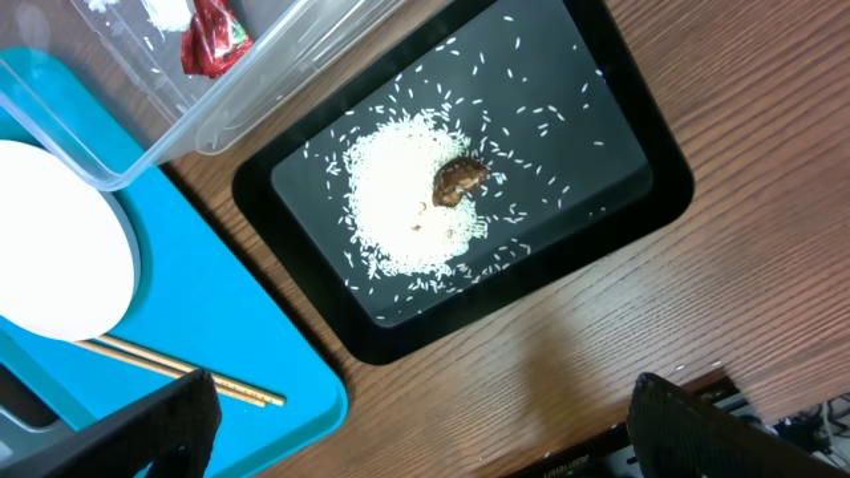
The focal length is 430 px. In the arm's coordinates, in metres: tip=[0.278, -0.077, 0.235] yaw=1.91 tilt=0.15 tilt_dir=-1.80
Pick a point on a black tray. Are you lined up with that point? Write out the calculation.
Black tray: at (630, 183)
Spot straight below the gripper: (463, 181)
Error right in the picture ≈ 0.117 m
Error up in the picture ≈ -0.001 m
Picture right, in the arm's axes = (cos(yaw), sin(yaw)) = (cos(1.91), sin(1.91)) = (-0.333, 0.943)
Picture up, in the arm's axes = (-sin(yaw), cos(yaw)) = (-0.943, -0.333)
Move = error right * picture right + error up * picture up = 0.117 * (-0.333, 0.943) + (-0.001) * (-0.943, -0.333) = (-0.038, 0.111) m
New position = tip + move = (0.278, -0.077) + (-0.038, 0.111) = (0.240, 0.034) m
Length of the move = sqrt((-0.038)^2 + 0.111^2) = 0.117 m
Lined up (within 0.02 m)? 0.117 >= 0.02, so no
